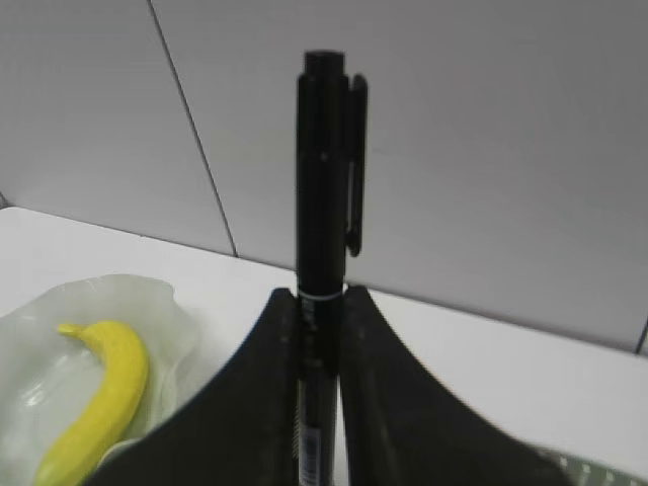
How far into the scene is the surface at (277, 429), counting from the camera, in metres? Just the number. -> 0.068
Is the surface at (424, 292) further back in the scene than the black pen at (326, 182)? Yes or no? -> yes
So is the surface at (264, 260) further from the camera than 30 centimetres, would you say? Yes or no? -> yes
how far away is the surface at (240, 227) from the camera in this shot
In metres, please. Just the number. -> 0.501
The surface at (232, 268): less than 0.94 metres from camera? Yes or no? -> yes
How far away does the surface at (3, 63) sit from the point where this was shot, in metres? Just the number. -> 0.483
